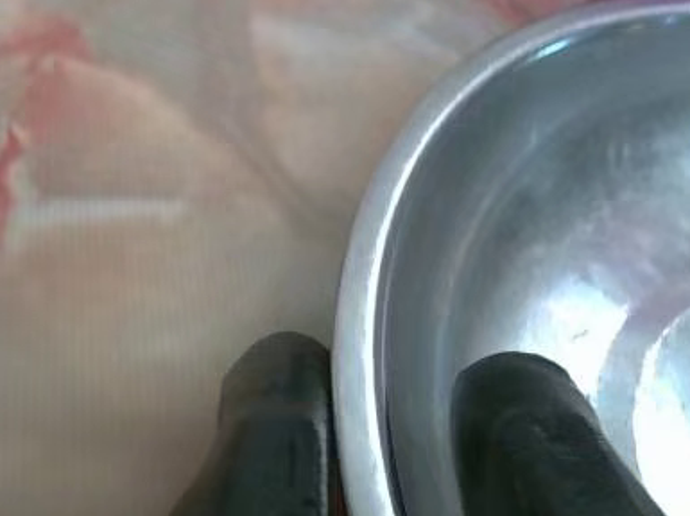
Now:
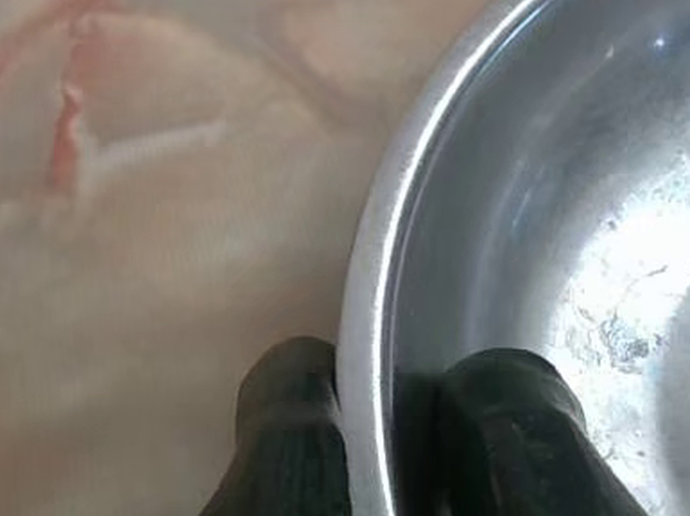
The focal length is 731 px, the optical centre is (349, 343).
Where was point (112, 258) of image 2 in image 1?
[28, 328]
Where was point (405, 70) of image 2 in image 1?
hidden
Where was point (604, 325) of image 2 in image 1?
hidden
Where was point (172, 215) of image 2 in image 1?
[109, 293]
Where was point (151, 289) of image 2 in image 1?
[69, 373]
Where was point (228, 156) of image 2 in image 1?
[182, 241]
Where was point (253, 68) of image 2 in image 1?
[224, 154]
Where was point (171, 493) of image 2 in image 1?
out of view
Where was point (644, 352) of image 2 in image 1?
out of view
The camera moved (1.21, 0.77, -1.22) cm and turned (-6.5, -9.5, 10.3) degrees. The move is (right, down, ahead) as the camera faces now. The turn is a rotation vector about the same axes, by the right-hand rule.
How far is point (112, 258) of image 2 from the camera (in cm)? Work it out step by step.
Match in image 1: (28, 328)
Lens distortion: small
Without the rotation = (28, 328) rotated by (6.5, 9.5, -10.3) degrees = (157, 292)
Disparity in x = 157 − 112 = 45 px
Pixels from centre = 157 − 349 = -192 px
Depth = (focal length × move right − pixels from centre × move ahead) ÷ disparity = (731 × 1.21 − (-192) × (-1.22)) ÷ 45 = (884.51 − 234.24) ÷ 45 = 650.27 ÷ 45 = 14.5 cm
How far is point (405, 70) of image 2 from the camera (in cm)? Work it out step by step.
Match in image 1: hidden, so can't triangulate
Depth ≈ 15.9 cm
